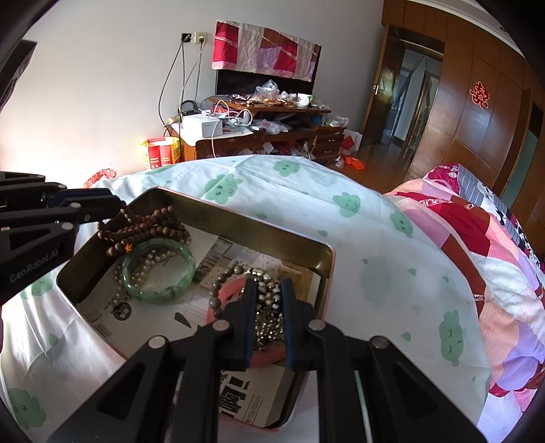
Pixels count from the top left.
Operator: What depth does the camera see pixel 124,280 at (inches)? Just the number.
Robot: 5.7
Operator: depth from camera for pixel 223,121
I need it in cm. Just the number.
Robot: 102.4
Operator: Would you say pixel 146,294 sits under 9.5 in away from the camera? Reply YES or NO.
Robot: YES
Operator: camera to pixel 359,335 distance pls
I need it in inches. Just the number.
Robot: 6.2
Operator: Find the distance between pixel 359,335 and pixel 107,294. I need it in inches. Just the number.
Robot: 9.3
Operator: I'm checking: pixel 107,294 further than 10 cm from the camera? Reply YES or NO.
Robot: YES
